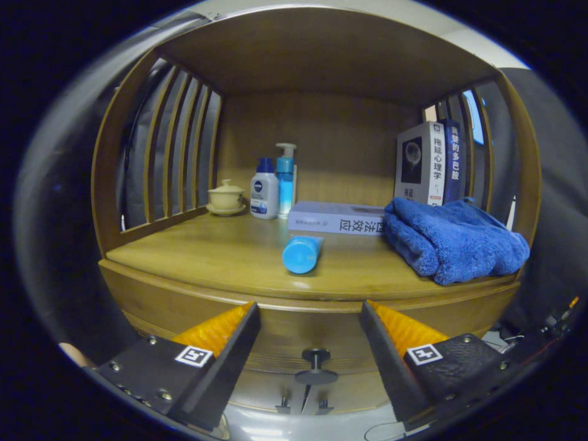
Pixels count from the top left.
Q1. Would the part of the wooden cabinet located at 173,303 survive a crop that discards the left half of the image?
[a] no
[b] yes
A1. a

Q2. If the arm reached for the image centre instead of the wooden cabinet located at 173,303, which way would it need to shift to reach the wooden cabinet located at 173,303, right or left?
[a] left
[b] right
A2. a

